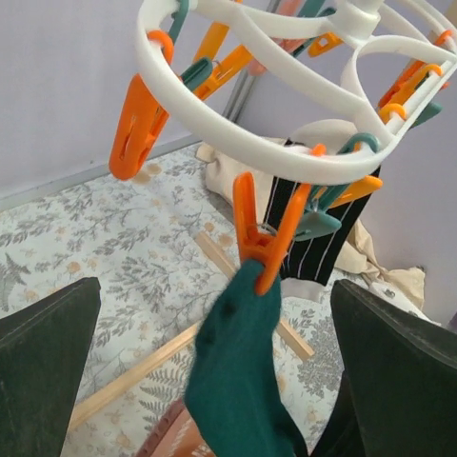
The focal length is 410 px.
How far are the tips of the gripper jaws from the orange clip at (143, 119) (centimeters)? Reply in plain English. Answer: The fingertips are 9.9 cm from the orange clip at (143, 119).
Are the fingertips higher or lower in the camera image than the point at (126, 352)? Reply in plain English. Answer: The fingertips are higher in the camera image.
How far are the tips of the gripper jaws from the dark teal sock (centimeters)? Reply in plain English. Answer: The fingertips are 10.9 cm from the dark teal sock.
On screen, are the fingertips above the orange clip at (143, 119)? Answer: No.
